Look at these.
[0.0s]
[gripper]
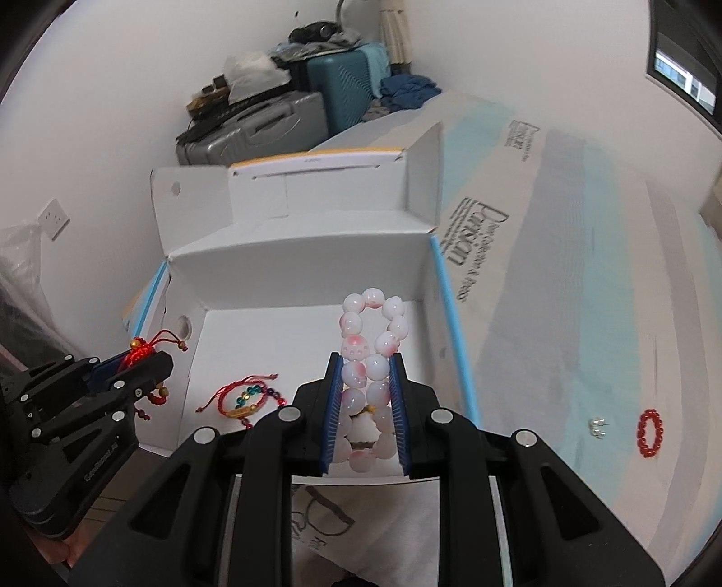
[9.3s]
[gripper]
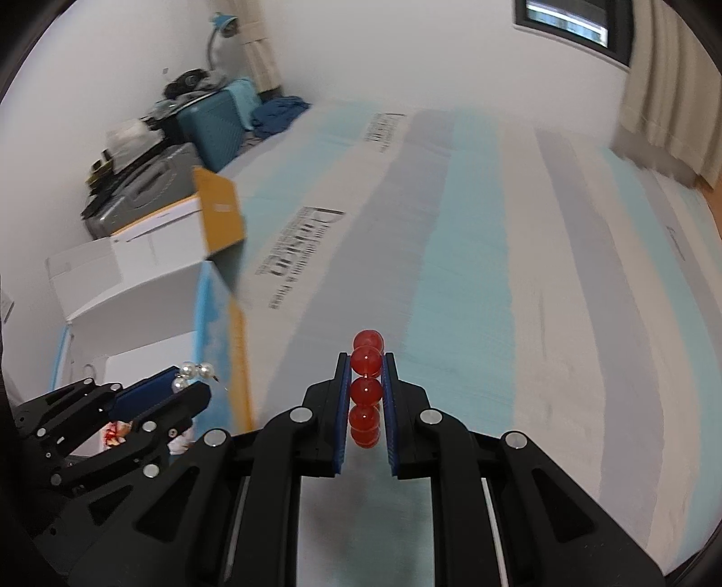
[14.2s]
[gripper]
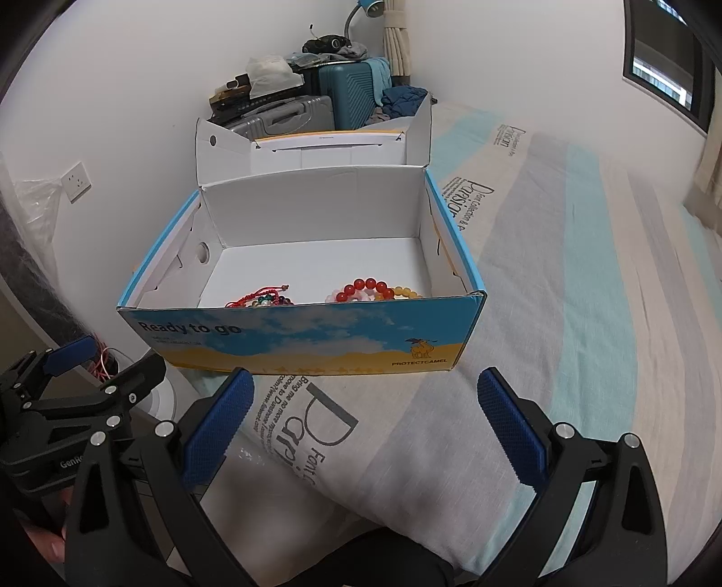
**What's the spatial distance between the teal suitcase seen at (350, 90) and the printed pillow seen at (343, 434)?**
~109 centimetres

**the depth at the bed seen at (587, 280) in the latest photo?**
~37 centimetres

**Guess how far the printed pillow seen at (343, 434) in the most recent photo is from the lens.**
~25 centimetres

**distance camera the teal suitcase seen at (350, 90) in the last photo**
~85 centimetres

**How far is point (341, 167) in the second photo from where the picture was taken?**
~68 centimetres

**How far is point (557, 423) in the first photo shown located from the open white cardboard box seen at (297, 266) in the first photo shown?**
~38 centimetres

